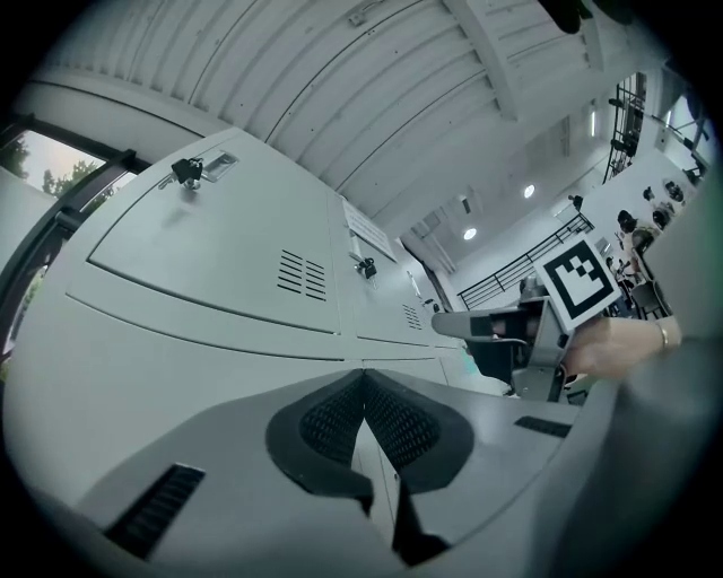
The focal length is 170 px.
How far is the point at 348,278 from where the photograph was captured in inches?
11.39

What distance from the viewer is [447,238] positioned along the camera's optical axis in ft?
19.494

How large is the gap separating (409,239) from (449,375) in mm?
5133

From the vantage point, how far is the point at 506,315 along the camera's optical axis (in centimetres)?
13.4

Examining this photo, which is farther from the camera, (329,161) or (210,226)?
(329,161)

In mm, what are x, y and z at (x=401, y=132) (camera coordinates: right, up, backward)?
(340, 1303, -1149)

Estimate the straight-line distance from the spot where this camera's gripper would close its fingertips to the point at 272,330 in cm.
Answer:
9.8

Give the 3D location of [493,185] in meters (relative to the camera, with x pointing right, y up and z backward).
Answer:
(4.091, 3.111, -4.099)

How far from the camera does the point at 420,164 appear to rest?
4.600 feet

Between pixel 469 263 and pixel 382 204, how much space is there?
6312 millimetres

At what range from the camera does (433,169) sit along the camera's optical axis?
4.789ft

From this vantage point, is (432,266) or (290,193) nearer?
(290,193)

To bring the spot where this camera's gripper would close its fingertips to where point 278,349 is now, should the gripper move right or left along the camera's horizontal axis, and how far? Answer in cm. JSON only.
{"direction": "left", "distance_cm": 8.3}

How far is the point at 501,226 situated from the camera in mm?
5564

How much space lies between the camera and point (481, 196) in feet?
14.721

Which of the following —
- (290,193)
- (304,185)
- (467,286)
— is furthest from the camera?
(467,286)

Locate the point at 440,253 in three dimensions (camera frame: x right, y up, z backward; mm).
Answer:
(2987, 1220, -6132)

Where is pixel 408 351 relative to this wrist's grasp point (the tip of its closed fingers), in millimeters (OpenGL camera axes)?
(82, -74, -200)

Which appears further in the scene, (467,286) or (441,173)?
(467,286)

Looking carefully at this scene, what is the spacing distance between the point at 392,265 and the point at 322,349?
38.5 cm

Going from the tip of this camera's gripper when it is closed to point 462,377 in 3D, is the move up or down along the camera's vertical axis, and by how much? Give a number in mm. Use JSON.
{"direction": "down", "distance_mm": 260}

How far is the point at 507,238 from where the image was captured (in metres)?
5.589

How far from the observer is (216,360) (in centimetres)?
9.7

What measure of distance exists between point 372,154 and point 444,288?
5.973 m

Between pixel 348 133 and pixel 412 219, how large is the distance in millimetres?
986

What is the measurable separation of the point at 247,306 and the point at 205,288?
41 millimetres

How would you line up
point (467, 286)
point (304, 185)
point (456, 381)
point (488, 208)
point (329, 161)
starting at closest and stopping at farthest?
point (304, 185), point (456, 381), point (329, 161), point (488, 208), point (467, 286)
